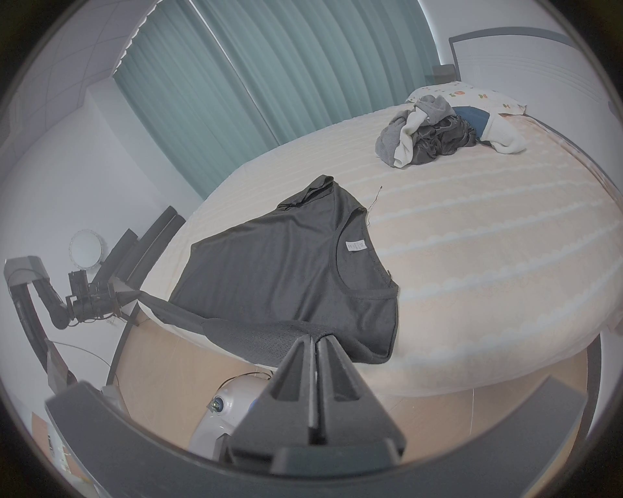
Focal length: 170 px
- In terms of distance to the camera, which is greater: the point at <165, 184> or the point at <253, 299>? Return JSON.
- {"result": "point at <165, 184>"}
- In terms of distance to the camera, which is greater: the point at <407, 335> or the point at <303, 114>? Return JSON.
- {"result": "point at <303, 114>"}
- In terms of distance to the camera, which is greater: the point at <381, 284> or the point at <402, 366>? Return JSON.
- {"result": "point at <381, 284>"}
